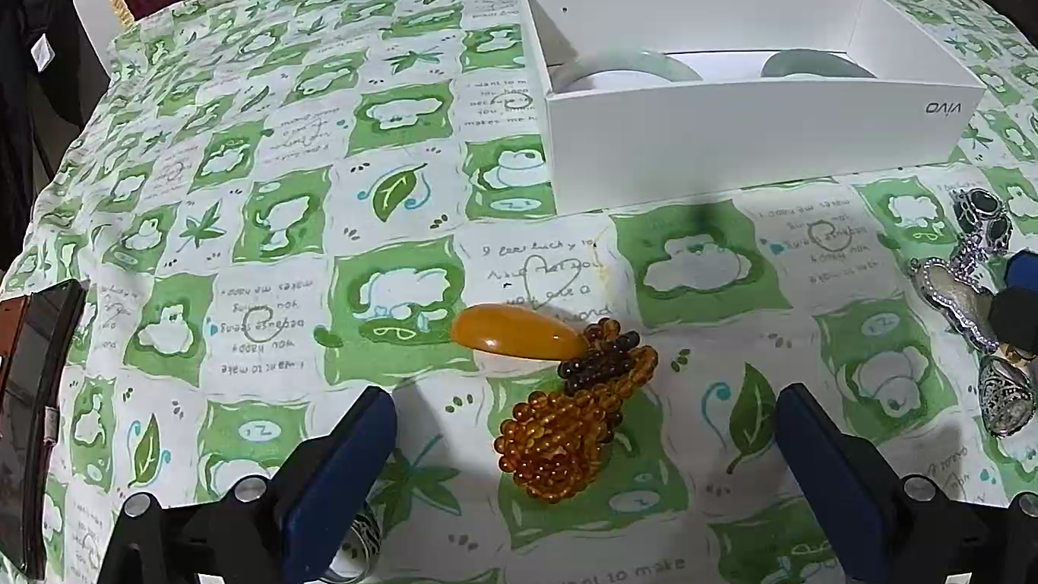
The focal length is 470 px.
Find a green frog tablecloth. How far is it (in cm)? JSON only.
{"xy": [203, 198], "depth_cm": 15.7}
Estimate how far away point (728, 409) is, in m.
0.11
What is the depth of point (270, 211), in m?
0.15
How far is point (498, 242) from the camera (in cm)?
14.2
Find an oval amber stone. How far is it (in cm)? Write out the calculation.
Pixel: (520, 331)
Endpoints: (452, 322), (585, 340)
Span in pixels = sqrt((585 - 452)**2 + (340 - 322)**2) = 134 px
True span ~ 3.4 cm
Depth = focal length * true span / span in pixels = 470 * 3.4 / 134 = 11.9 cm
